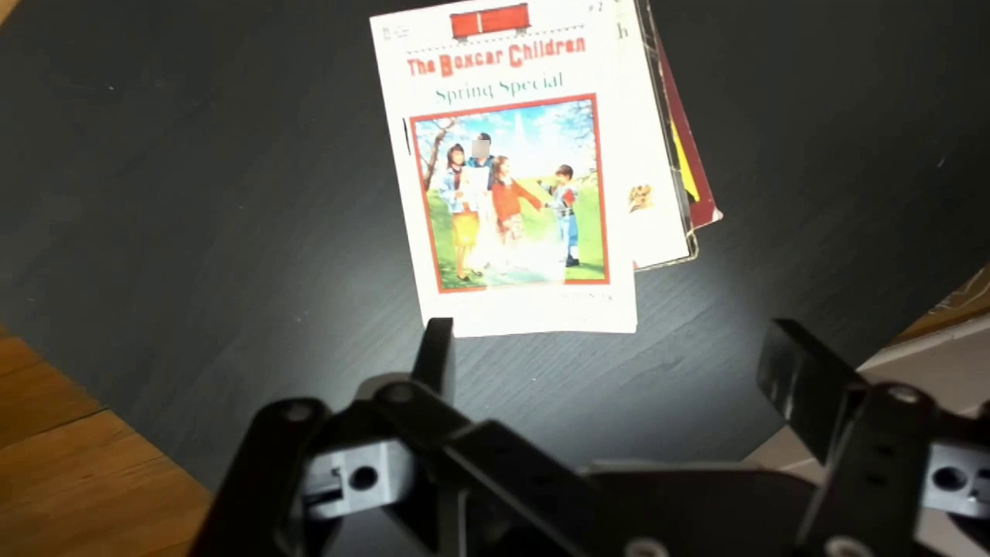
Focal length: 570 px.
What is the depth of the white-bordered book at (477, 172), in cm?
37.1
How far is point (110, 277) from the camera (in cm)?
38.8
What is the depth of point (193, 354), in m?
0.401
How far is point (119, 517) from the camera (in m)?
1.010
